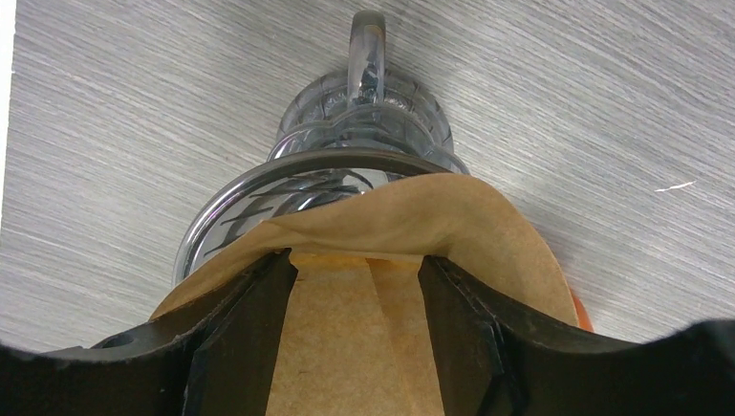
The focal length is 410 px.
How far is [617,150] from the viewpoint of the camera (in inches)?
10.76

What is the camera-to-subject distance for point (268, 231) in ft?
0.400

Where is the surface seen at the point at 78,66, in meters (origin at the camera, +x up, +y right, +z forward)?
(0.089, -0.181, 0.256)

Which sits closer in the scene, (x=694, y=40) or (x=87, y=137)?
(x=694, y=40)

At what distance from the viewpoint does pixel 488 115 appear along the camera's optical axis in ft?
0.869

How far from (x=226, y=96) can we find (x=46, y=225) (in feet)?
0.584

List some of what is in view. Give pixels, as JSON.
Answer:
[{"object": "clear glass dripper", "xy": [366, 125]}]

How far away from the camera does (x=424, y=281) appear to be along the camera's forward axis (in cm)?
14.1

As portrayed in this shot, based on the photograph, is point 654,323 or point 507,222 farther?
point 654,323

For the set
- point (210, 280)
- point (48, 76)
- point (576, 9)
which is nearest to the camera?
point (210, 280)

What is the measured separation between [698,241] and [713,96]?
0.354ft

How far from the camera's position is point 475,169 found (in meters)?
0.281

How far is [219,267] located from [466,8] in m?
0.205

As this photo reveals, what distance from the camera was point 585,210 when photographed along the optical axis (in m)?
0.293

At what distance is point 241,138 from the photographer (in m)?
0.274

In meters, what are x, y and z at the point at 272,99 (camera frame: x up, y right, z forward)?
(0.069, -0.060, 0.263)

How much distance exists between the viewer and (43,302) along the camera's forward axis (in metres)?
0.337

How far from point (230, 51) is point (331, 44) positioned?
0.202 feet
